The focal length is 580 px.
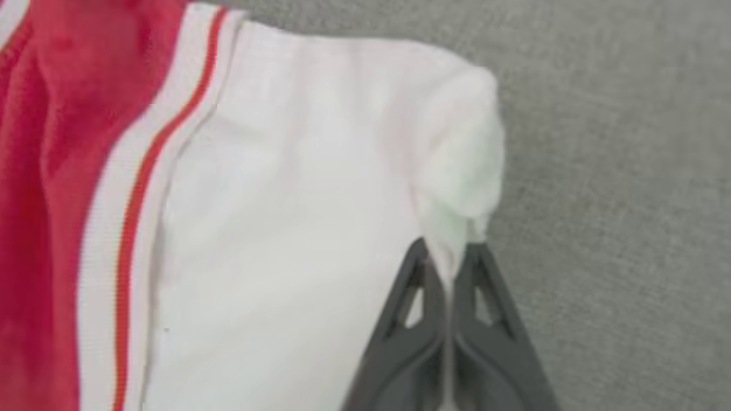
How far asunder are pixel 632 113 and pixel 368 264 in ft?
0.302

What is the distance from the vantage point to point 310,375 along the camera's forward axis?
0.145 m

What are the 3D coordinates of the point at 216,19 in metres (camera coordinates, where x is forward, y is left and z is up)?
(0.168, 0.042, 0.053)

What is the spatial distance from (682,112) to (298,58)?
0.380ft

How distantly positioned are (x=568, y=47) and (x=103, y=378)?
0.161 meters

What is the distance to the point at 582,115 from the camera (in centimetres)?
16.3

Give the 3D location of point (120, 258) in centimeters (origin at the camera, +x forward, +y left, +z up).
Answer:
(15.9, 6.4, -1.4)

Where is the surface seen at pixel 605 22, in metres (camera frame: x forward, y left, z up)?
(0.168, -0.074, 0.057)

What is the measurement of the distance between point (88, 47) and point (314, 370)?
10.7 cm

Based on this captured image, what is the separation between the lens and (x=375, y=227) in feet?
0.485

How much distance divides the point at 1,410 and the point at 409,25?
152mm

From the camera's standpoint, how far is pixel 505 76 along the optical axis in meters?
0.165

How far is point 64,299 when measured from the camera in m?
0.160

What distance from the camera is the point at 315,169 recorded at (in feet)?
0.506

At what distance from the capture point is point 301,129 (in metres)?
0.158

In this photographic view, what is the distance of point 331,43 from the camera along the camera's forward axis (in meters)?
0.163

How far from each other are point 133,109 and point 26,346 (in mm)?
70

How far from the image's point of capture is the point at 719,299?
156 mm
